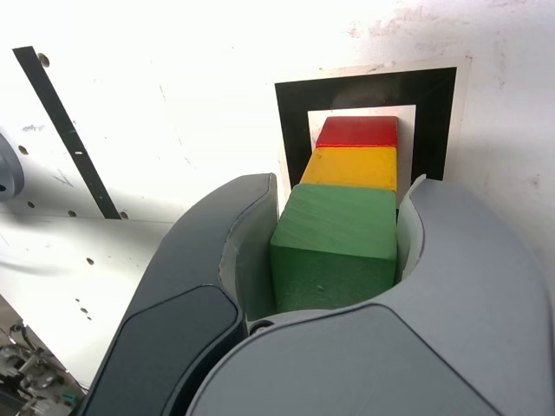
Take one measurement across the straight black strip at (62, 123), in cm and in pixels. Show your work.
Real span ≈ 14.9 cm
Edges: (21, 47), (113, 218)
Span in the image = √((113 − 21)² + (218 − 47)²) = 194 px
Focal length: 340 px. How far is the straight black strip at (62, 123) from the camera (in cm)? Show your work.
Distance from the camera = focal length × real span / span in the image = 340 × 14.9 / 194 = 26.1 cm
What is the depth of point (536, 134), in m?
0.178
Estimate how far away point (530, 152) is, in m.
0.183
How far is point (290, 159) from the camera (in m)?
0.228
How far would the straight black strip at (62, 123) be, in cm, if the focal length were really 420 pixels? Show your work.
Distance from the camera = focal length × real span / span in the image = 420 × 14.9 / 194 = 32.3 cm
